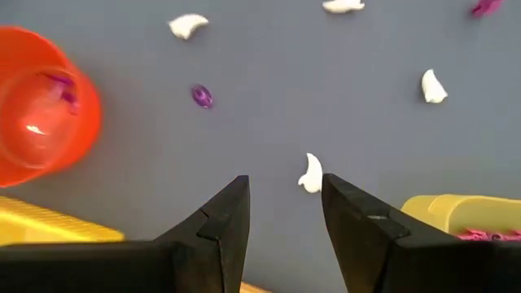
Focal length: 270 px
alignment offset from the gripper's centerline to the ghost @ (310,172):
0.032 meters to the right, then 0.042 meters down
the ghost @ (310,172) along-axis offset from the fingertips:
0.101 meters
